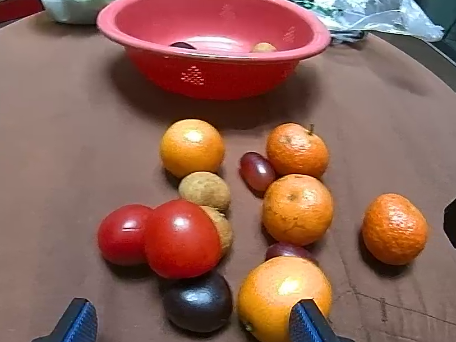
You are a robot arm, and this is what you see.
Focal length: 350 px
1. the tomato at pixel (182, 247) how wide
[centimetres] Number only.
2.9
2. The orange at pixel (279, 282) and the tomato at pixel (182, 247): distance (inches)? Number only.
1.6
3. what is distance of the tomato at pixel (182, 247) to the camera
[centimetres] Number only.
13.2
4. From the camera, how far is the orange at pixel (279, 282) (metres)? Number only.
0.131
